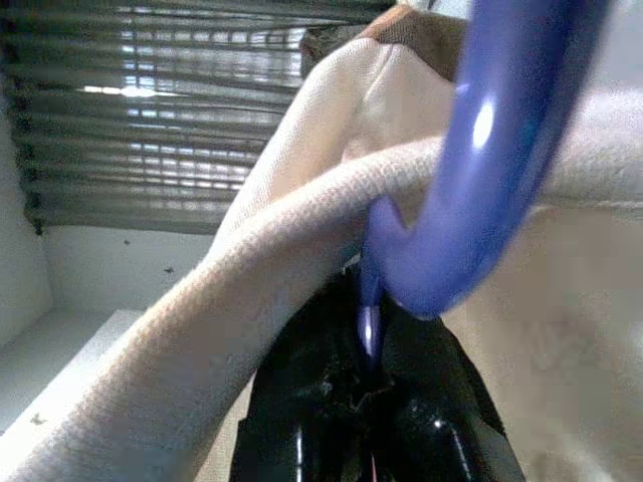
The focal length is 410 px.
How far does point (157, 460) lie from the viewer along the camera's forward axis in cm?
6.5

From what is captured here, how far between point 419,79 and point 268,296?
0.092 metres

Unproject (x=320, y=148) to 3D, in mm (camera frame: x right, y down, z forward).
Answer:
(0, -23, 105)

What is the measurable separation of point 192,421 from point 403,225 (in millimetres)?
46

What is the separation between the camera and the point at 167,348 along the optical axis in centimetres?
6.0

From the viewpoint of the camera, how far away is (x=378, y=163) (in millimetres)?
63

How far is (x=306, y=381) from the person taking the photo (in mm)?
63

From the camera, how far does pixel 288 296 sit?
2.64 inches

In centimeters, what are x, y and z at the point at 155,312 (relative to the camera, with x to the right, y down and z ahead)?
(-2.5, 1.1, 6.0)

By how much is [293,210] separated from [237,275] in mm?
13

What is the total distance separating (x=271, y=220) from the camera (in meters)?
0.062

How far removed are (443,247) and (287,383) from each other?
32mm

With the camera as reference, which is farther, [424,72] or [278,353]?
[424,72]

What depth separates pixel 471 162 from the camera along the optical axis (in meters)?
0.053

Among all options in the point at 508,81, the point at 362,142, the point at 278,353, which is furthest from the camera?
the point at 362,142

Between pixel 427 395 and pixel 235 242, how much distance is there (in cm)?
3.6

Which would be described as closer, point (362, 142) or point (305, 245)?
point (305, 245)

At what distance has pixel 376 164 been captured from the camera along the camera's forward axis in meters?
0.063

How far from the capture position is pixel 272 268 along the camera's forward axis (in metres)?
0.062

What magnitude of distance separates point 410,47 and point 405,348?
0.336ft

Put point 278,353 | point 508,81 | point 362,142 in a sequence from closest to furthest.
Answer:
point 508,81, point 278,353, point 362,142

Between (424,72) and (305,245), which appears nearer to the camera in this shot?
(305,245)

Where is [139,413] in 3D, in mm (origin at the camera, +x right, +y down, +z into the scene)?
(-28, 27, 62)
